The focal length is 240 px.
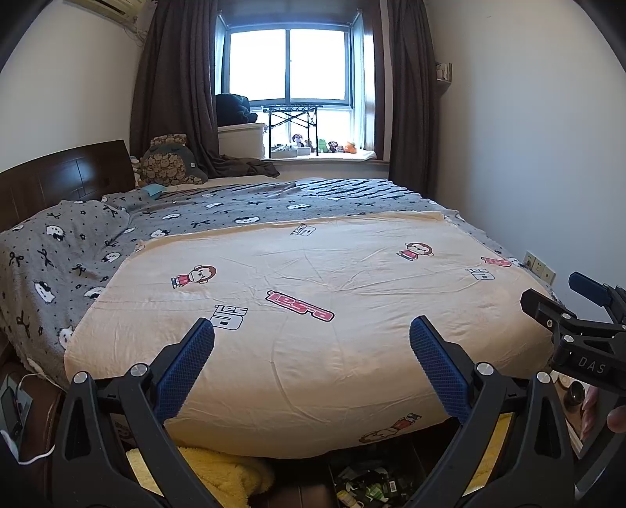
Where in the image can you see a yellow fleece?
[219, 469]

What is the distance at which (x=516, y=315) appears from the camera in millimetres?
358

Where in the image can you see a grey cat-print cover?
(78, 250)

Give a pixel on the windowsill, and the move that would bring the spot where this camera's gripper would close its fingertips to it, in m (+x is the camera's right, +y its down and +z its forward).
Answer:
[324, 157], offset (0.094, -0.811, 1.739)

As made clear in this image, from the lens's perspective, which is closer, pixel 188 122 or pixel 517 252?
pixel 517 252

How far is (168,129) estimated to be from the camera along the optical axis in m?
1.47

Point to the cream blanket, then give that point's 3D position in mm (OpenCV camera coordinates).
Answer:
(313,351), at (0, 151, 343)

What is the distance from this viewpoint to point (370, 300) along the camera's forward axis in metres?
0.45

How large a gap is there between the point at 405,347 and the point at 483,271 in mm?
356

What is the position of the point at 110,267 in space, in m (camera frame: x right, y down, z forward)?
(-0.655, 0.049, 0.570)

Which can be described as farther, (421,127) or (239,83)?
(239,83)

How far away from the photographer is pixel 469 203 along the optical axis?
154.9cm

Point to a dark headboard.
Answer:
[58, 176]

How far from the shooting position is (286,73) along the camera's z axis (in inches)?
80.18

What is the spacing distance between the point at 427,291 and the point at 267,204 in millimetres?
761

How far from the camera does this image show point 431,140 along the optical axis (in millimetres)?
1705

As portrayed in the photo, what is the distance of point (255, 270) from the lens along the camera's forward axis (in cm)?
56.0

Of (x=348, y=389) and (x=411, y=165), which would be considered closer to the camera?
(x=348, y=389)

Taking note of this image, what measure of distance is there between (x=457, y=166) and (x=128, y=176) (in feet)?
8.28

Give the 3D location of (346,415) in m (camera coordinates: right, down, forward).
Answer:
(0.048, 0.237, 0.290)

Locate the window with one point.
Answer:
(289, 64)

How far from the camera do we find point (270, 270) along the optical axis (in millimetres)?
558

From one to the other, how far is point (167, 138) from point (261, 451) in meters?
1.99
